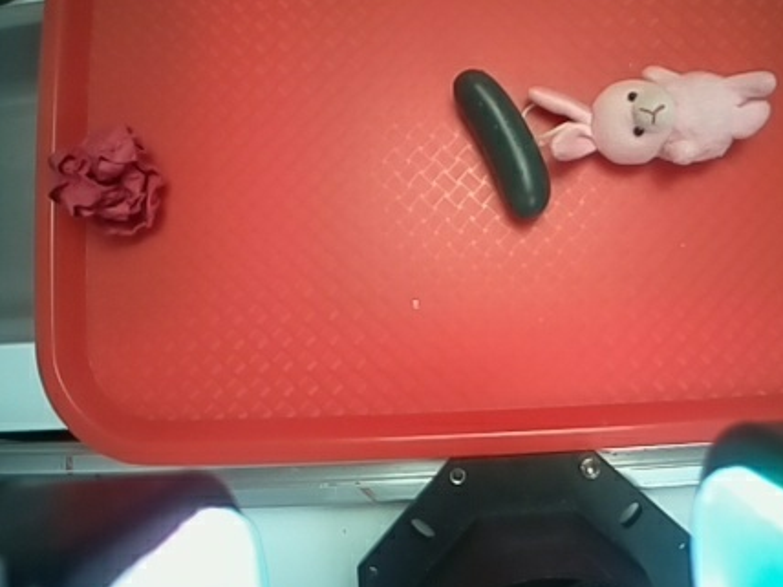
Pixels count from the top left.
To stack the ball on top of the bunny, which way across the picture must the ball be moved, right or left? right
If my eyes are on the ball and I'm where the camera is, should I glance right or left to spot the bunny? right
